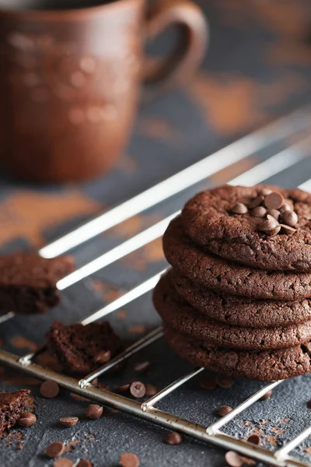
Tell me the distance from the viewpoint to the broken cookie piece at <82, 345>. It's roughly 0.491 metres from the lens.
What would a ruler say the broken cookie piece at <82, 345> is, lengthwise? It comes to about 0.029 metres.
